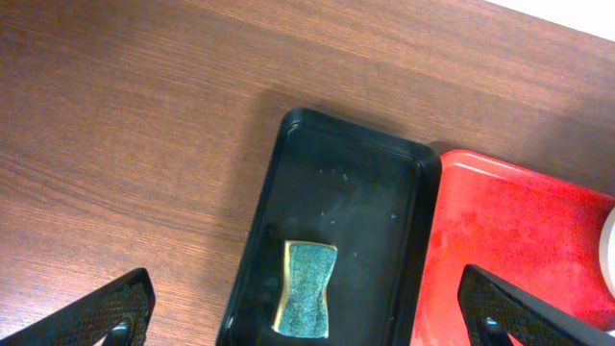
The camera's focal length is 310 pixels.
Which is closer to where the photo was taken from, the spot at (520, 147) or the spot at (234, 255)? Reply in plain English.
Pretty sure it's the spot at (234, 255).
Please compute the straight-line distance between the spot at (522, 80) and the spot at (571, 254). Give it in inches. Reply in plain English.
That's roughly 9.5 inches.
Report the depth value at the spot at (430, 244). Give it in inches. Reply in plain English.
14.6 inches.
